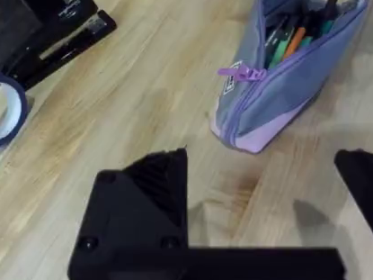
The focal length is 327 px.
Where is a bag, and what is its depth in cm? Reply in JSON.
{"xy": [298, 68], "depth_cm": 32.8}
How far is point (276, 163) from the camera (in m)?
0.380
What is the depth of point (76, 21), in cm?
46.3
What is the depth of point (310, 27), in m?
0.413
